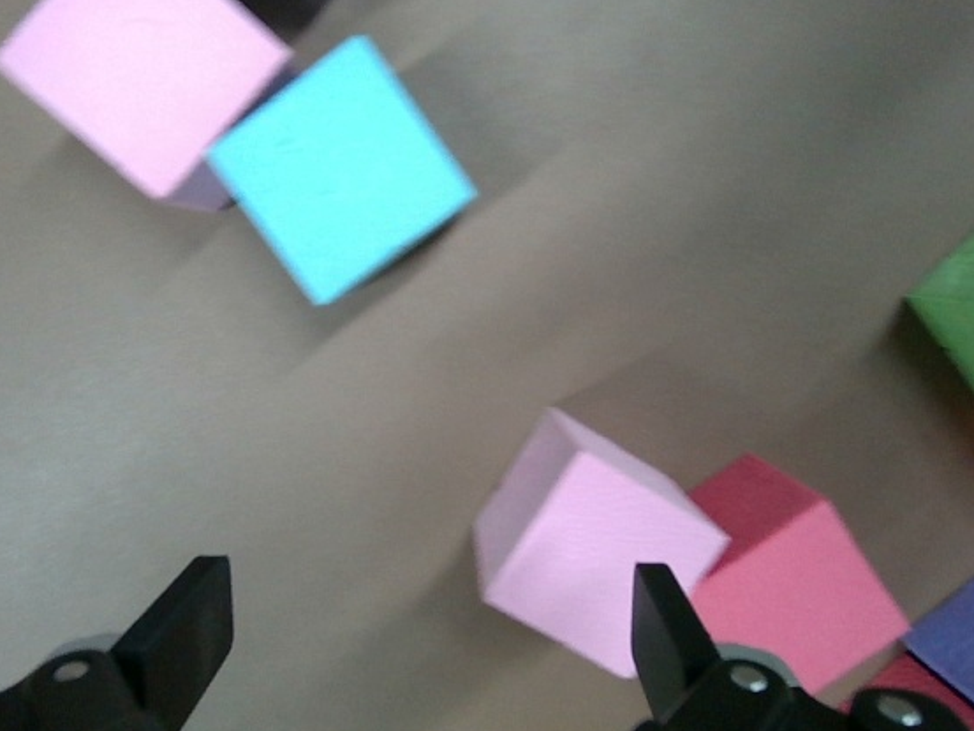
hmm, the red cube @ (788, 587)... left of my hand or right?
right

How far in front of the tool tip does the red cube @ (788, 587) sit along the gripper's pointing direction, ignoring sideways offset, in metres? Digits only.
0.065

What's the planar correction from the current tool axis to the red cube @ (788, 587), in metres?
right by 0.117, down by 0.028

